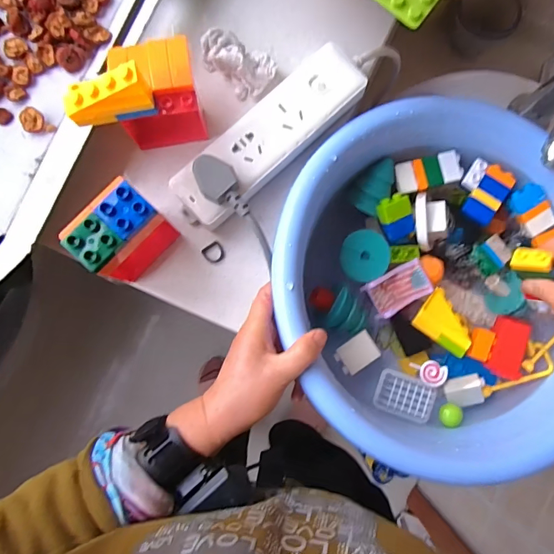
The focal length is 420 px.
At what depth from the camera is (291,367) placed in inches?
13.09

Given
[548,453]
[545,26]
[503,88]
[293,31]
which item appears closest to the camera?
[548,453]

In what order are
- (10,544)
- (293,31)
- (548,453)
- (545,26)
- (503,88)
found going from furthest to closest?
(545,26), (503,88), (293,31), (548,453), (10,544)

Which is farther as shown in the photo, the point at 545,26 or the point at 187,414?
the point at 545,26

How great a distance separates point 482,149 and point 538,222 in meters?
0.10

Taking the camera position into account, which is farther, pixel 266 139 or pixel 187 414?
pixel 266 139

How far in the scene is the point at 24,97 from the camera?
0.41 meters

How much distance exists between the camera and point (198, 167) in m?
0.36

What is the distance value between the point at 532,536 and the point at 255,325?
2.503 ft

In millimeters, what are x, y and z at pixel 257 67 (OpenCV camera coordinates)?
(-16, -195, 402)

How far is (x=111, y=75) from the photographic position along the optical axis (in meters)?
0.31

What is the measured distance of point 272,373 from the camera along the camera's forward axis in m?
0.33

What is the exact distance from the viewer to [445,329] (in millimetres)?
434

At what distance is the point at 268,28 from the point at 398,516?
122.9cm

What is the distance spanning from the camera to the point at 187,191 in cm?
37.5

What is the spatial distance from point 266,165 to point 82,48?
0.656ft

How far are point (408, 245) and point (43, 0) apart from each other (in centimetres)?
41.4

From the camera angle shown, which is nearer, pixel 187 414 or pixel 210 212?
pixel 187 414

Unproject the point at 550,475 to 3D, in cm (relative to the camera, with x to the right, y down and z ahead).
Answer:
(52.5, 38.1, 76.2)

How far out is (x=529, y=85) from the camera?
0.51 m

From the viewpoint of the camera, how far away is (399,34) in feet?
2.02

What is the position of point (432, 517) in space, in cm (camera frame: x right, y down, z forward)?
(40.8, 62.7, 105.7)

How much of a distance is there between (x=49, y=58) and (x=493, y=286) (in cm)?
48.8
